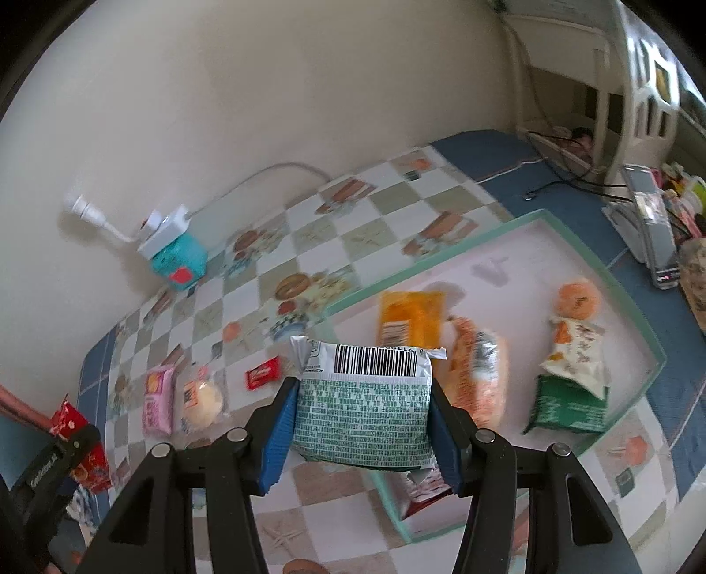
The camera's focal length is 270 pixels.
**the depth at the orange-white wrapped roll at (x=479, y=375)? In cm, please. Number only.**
17.8

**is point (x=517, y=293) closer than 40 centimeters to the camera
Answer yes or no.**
Yes

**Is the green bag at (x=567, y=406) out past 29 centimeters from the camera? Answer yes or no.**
No

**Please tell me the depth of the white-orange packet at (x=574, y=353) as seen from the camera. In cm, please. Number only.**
16.8

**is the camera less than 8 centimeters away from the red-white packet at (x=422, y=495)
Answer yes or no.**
No

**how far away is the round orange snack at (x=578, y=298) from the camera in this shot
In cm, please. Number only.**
19.2

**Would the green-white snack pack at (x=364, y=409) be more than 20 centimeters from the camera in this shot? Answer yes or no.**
No

